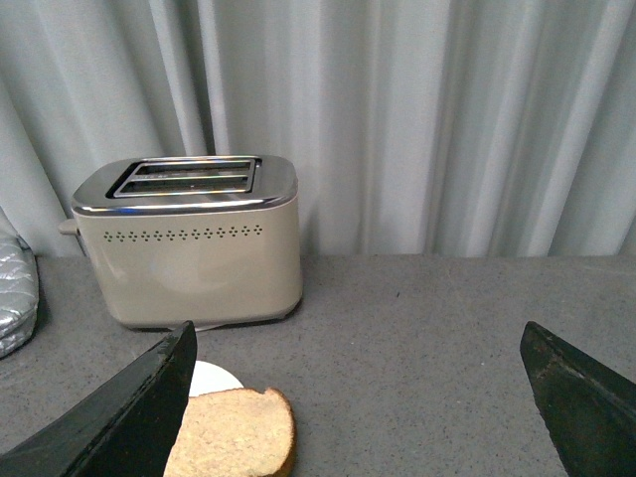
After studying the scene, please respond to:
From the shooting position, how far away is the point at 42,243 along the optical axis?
645 mm

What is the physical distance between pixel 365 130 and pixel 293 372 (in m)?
0.371

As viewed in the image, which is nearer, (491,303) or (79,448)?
(79,448)

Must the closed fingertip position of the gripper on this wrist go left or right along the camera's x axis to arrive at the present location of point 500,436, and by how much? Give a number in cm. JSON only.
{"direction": "right", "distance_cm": 16.5}

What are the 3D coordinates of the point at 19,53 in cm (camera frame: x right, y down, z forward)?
(-40.4, -25.7, 53.0)

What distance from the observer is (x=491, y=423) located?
0.386 meters

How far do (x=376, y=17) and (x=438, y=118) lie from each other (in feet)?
0.523

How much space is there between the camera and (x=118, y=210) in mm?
404

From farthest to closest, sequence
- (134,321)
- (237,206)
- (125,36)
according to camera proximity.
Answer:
1. (125,36)
2. (134,321)
3. (237,206)

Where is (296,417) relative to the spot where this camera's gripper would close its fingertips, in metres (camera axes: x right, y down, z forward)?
(-0.030, 0.153, 0.296)

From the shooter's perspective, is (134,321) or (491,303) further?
(491,303)

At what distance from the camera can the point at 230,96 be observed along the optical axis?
22.32 inches

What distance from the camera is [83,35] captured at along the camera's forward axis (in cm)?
48.4

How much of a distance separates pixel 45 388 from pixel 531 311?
59.9cm

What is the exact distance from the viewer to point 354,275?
1.981 feet

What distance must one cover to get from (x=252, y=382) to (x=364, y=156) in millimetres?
379

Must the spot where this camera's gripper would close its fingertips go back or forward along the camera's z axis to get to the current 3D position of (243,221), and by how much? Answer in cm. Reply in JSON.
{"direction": "forward", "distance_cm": 32.3}

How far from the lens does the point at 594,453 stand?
3.00 inches

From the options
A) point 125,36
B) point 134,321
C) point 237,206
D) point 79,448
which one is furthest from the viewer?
point 125,36

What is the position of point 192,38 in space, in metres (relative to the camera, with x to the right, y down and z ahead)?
(-0.174, -0.283, 0.541)

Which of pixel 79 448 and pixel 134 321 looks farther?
pixel 134 321

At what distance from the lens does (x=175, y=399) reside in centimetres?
8.7

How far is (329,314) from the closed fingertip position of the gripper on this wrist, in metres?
0.434

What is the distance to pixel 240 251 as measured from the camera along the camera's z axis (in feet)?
1.451

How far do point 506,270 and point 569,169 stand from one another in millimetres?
172

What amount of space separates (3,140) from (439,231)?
675 mm

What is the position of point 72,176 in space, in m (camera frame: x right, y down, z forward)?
(-0.392, -0.107, 0.624)
